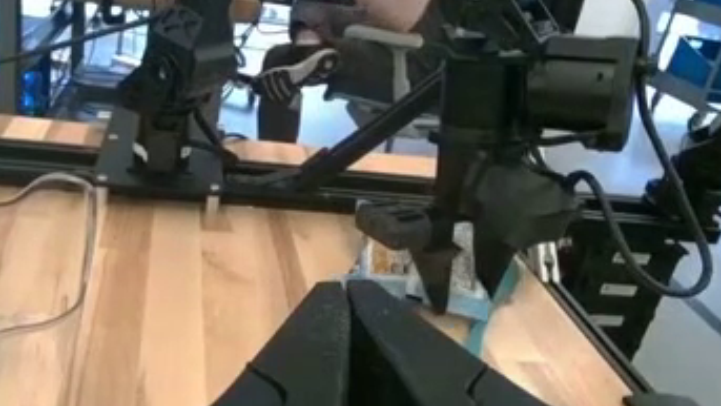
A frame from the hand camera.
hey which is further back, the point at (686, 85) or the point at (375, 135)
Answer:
the point at (686, 85)
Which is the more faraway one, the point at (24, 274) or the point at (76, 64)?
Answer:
the point at (76, 64)
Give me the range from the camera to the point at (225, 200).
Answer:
67.9 cm
